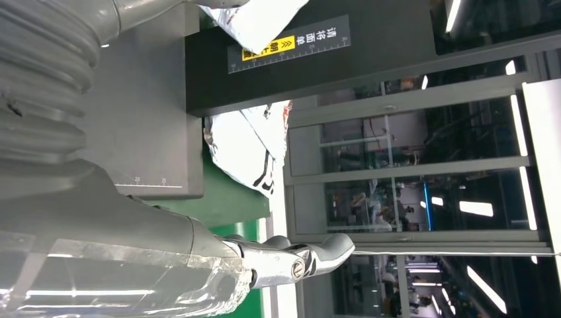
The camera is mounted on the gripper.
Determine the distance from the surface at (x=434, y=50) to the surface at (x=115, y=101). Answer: 16.9 in
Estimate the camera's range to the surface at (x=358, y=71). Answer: 15.8 in
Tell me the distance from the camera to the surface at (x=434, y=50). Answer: 14.5 in
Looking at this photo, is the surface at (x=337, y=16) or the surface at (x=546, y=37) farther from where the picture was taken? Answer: the surface at (x=337, y=16)
